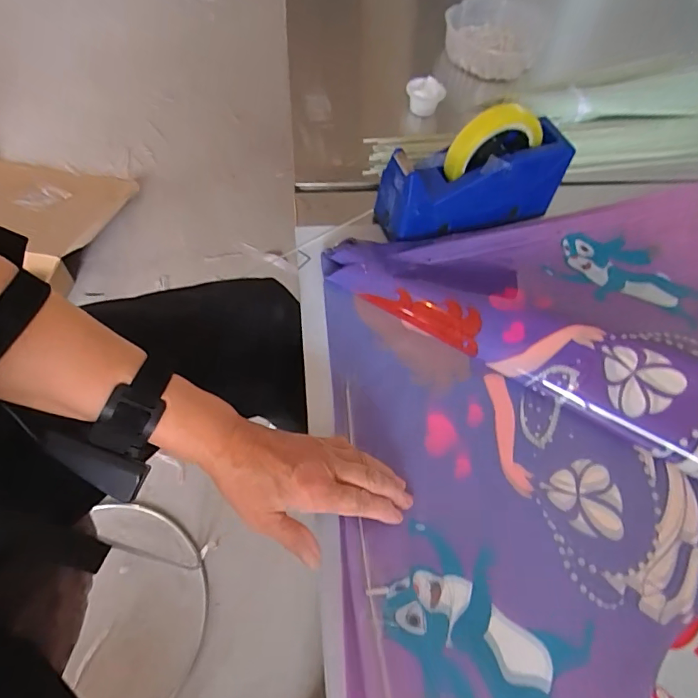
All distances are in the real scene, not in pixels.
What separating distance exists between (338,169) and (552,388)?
37.0 centimetres

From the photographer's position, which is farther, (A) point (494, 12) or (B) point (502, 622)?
(A) point (494, 12)

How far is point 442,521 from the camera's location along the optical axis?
15.22 inches

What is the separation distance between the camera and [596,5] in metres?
1.131

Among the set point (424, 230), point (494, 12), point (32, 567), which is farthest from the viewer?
point (494, 12)

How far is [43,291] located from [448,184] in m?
0.383

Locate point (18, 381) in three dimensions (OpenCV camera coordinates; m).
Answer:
(-0.205, 0.020, 0.284)

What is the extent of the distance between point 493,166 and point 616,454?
12.01 inches

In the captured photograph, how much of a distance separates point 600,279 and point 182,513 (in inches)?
28.83

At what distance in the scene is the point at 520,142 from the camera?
48.7 cm

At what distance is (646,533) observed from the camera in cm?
38.8

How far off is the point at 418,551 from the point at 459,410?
0.434 feet

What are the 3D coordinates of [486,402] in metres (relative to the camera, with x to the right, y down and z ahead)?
(0.132, 0.051, 0.438)

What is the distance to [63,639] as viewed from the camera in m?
0.358

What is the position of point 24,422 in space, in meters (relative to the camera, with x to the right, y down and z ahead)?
(-0.220, 0.050, 0.311)

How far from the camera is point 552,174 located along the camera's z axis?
50.9 centimetres

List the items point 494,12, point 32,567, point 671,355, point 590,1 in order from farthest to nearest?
point 590,1 > point 494,12 > point 671,355 > point 32,567

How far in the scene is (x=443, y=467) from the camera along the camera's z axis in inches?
16.18

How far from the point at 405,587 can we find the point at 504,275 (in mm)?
315

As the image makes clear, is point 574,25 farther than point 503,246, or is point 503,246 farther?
point 574,25

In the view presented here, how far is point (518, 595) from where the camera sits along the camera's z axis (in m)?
0.361

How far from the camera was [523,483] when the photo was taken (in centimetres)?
40.5

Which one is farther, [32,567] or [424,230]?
[424,230]
